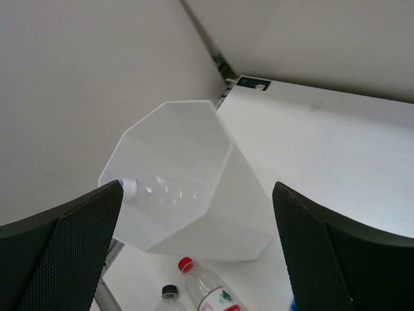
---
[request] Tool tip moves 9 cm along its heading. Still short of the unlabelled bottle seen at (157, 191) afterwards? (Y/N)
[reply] Y
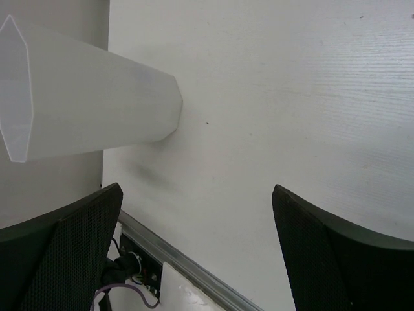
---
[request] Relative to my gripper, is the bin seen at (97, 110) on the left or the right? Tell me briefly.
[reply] left
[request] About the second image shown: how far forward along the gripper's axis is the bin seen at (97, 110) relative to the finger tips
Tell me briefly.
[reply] Roughly 22.6 cm ahead of the tips.
